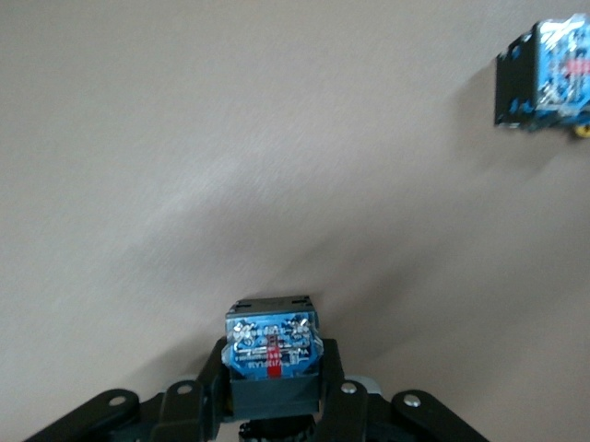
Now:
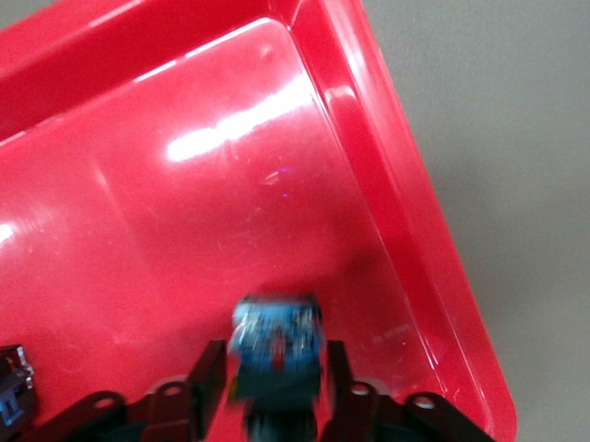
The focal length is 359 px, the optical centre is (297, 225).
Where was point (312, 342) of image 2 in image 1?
moved
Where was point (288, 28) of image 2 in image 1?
out of view
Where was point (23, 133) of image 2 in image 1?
out of view
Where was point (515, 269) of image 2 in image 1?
out of view
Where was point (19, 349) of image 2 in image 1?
out of view
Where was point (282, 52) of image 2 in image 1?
out of view
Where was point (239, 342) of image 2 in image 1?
moved
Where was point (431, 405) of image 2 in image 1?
on the gripper
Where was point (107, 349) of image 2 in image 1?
out of view
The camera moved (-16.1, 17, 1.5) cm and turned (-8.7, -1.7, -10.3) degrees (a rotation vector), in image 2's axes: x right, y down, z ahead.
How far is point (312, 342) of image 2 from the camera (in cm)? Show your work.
Same point in image 1: it moved, so can't triangulate
Estimated depth ≈ 13.1 cm
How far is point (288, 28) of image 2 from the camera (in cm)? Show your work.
Same point in image 1: out of view, so can't triangulate
Estimated depth ≈ 15.6 cm
